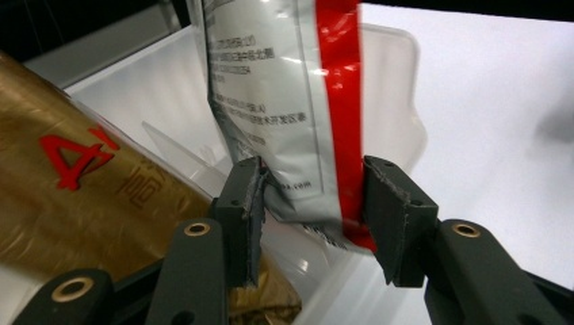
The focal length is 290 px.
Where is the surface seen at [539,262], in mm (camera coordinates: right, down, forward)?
(129, 51, 149)

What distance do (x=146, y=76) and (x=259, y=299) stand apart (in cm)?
13.5

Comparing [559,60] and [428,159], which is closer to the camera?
[428,159]

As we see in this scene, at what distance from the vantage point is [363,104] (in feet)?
0.561

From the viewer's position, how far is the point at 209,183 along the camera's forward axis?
198mm

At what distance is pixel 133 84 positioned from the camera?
15.9 cm

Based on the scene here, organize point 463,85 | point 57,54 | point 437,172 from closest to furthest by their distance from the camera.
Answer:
point 437,172 < point 463,85 < point 57,54

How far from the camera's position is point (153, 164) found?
0.083 metres

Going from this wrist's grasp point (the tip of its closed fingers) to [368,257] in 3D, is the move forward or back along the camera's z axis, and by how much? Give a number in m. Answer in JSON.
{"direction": "forward", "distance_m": 0.046}

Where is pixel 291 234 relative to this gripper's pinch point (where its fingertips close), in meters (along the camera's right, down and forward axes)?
(-0.007, 0.035, 0.062)

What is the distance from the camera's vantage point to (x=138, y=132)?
17.0cm

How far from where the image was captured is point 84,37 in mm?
1331

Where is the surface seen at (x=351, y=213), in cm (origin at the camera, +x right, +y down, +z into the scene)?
(2.0, 1.6, 9.1)

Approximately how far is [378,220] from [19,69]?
9.6 centimetres

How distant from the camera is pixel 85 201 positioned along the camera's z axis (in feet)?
0.238

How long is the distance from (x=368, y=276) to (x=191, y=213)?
0.111 m

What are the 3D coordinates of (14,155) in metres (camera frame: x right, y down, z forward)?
(-0.059, -0.002, 0.063)

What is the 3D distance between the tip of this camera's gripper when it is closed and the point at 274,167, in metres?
0.031

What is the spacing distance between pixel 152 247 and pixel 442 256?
0.069m

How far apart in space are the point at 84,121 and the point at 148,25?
172.4 centimetres

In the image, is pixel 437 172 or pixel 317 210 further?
pixel 437 172

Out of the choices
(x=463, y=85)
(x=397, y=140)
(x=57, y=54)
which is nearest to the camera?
(x=397, y=140)

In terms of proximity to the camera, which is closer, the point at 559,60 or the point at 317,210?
the point at 317,210

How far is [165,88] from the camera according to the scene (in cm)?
17.3

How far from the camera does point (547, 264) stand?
0.486 feet

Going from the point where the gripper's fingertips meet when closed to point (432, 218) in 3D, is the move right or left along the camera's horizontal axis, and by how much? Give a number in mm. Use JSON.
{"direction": "right", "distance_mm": 25}
